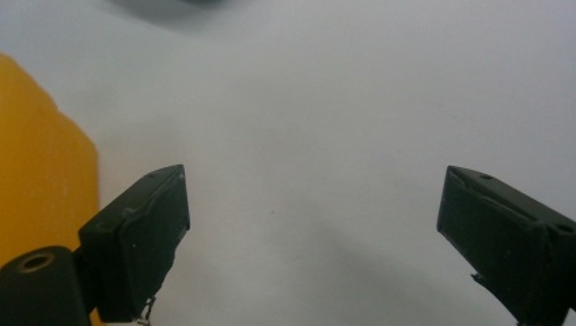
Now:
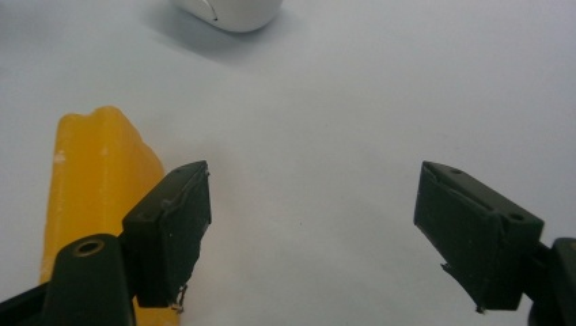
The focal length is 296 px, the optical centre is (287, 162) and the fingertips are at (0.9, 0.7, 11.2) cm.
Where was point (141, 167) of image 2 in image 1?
[52, 141]
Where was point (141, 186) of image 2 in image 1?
[47, 164]
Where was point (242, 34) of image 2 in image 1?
[201, 1]
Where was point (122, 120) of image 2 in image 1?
[19, 75]
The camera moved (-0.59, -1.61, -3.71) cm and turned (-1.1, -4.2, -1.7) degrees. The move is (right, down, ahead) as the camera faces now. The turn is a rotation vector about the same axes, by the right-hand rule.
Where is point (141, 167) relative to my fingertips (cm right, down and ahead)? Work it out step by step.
In image 1: (52, 141)
Lens distortion: small
With the camera's turn undone = (52, 141) rotated by (1.1, 4.2, 1.7) degrees = (86, 130)
Shift in x = 86 - 141 = -55 px
Pixels from centre = 86 - 287 = -201 px
Depth = (focal length * move right - pixels from centre * move ahead) / shift = (296 * (-0.59) - (-201) * (-3.71)) / (-55) = (-174.64 - 745.71) / (-55) = -920.35 / (-55) = 16.7 cm
Right of the camera = (x - centre x) * depth / focal length = (141 - 287) * 16.7 / 296 = -8.2 cm
Down from the camera = (y - centre y) * depth / focal length = (167 - 162) * 16.7 / 296 = 0.3 cm
From the fingertips = (right, down, depth) - fingertips = (-8.2, 0.3, 16.7) - (0.9, 0.7, 11.2) = (-9.1, -0.4, 5.5) cm
Between the fingers? no
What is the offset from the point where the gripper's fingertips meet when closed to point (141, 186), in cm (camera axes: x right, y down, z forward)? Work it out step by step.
In image 1: (47, 164)
Lens distortion: small
With the camera's turn undone = (47, 164) rotated by (1.1, 4.2, 1.7) degrees = (81, 152)
Shift in x = 81 - 141 = -60 px
Pixels from centre = 81 - 287 = -206 px
Depth = (focal length * move right - pixels from centre * move ahead) / shift = (296 * (-0.59) - (-206) * (-3.71)) / (-60) = (-174.64 - 764.26) / (-60) = -938.9 / (-60) = 15.6 cm
Right of the camera = (x - centre x) * depth / focal length = (141 - 287) * 15.6 / 296 = -7.7 cm
Down from the camera = (y - centre y) * depth / focal length = (186 - 162) * 15.6 / 296 = 1.3 cm
From the fingertips = (right, down, depth) - fingertips = (-7.7, 1.3, 15.6) - (0.9, 0.7, 11.2) = (-8.6, 0.6, 4.4) cm
Between the fingers? no
